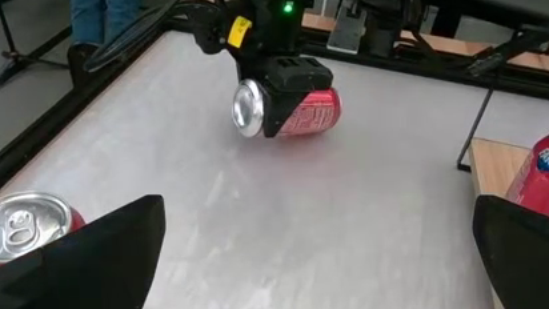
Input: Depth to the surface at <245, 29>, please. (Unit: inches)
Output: Roughly 15.3 in from the viewpoint.
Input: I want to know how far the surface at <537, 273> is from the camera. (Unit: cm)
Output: 8.4 cm from the camera.
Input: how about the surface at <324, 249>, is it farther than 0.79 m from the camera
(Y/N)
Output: N
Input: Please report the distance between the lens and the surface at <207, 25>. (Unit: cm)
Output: The depth is 37.9 cm.
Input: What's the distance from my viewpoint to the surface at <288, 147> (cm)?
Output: Roughly 51.9 cm from the viewpoint.
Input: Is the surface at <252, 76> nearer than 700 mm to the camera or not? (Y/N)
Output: Y
